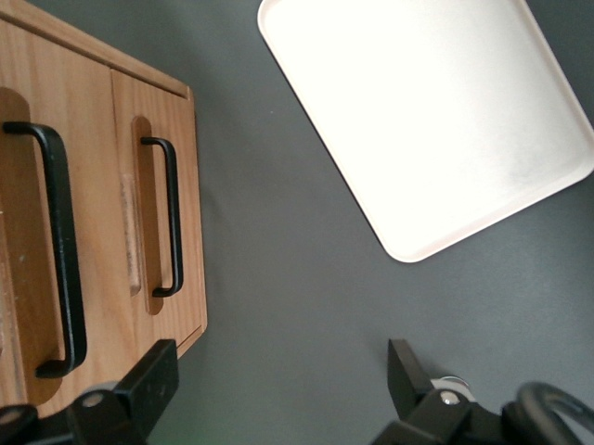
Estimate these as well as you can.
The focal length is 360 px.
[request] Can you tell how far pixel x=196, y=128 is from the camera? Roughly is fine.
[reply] By my estimate, pixel x=196, y=128 is 491 mm from the camera.
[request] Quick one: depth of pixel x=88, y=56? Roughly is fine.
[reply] From the lens, pixel x=88, y=56 is about 297 mm away.
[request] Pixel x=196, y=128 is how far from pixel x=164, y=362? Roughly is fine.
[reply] Measured point to point, pixel x=164, y=362 and pixel x=196, y=128 are 414 mm apart.
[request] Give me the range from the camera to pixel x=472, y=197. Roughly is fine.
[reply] The estimated depth of pixel x=472, y=197 from the camera is 440 mm.
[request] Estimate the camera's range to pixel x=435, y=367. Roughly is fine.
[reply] From where the picture was taken, pixel x=435, y=367 is about 484 mm away.
